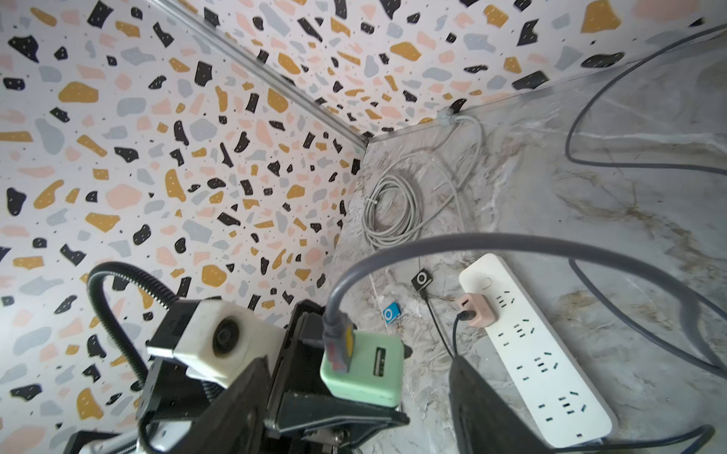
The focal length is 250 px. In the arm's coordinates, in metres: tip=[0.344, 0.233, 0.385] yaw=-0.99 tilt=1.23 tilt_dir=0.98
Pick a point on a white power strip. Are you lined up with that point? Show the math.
White power strip: at (571, 413)
Where the gripper would land if lowered vertically: (586, 397)
Offset right in the picture ~ -0.019 m
Offset up in the picture ~ -0.014 m
Picture right, in the arm's axes = (cos(yaw), sin(yaw)) = (cos(-0.99), sin(-0.99)) = (0.549, -0.836)
Picture up, in the arm's axes = (-sin(yaw), cos(yaw)) = (0.836, 0.549)
Move = offset right * picture right + offset up * picture up = -0.019 * (0.549, -0.836) + (-0.014) * (0.836, 0.549) = (-0.022, 0.008) m
New position = tip + move = (0.344, 0.233) + (-0.022, 0.008) = (0.322, 0.241) m
Distance to move = sqrt((-0.022)**2 + 0.008**2) = 0.023 m
Lined up (within 0.02 m)? 0.023 >= 0.02, so no
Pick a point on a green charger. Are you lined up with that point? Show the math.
Green charger: at (372, 383)
Where the gripper would land if lowered vertically: (586, 397)
Offset right in the picture ~ -0.013 m
Offset up in the picture ~ -0.002 m
Picture right, in the arm's axes = (cos(yaw), sin(yaw)) = (cos(-0.99), sin(-0.99)) = (0.549, -0.836)
Picture up, in the arm's axes = (-sin(yaw), cos(yaw)) = (0.836, 0.549)
Move = offset right * picture right + offset up * picture up = -0.013 * (0.549, -0.836) + (-0.002) * (0.836, 0.549) = (-0.009, 0.010) m
New position = tip + move = (0.344, 0.233) + (-0.009, 0.010) = (0.335, 0.243) m
Distance to move = sqrt((-0.009)**2 + 0.010**2) = 0.013 m
Lined up (within 0.02 m)? 0.013 < 0.02, so yes
